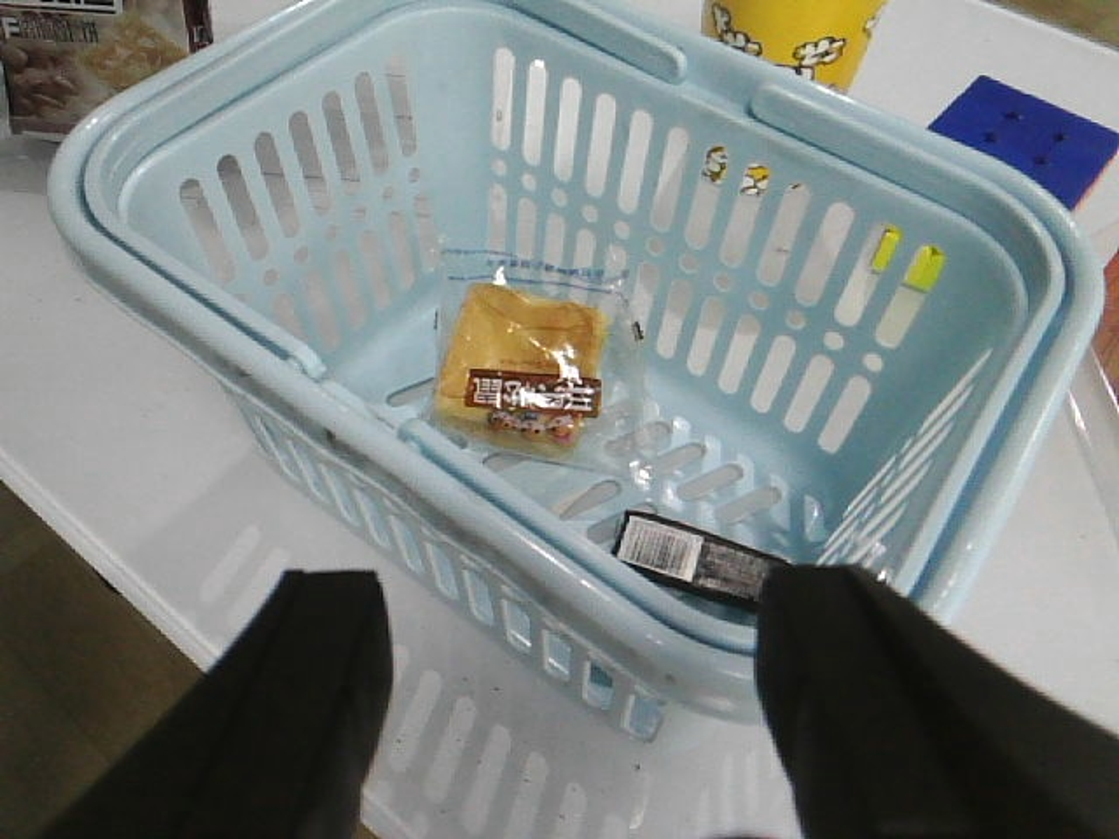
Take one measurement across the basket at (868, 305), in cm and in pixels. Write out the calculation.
True span ~ 30.9 cm
Opposite edges: (102, 109), (993, 534)
Span in pixels = sqrt((993 - 102)**2 + (534 - 109)**2) = 987 px
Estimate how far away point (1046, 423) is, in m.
0.242
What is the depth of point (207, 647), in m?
0.384
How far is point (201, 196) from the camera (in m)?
0.344
